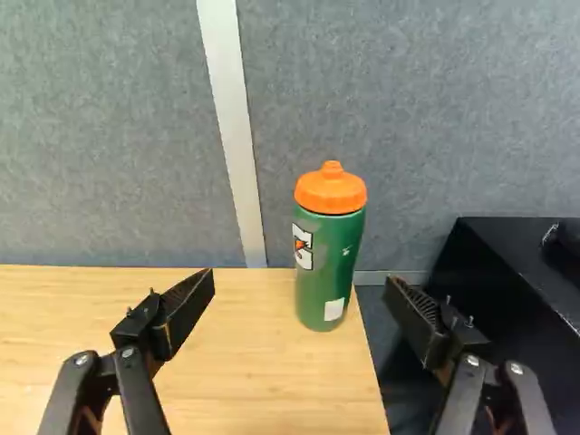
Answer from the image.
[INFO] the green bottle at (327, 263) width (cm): 6.8
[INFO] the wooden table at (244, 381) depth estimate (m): 0.248
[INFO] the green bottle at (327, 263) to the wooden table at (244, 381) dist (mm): 171
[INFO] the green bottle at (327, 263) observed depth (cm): 22.1
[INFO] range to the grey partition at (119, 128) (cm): 28.9
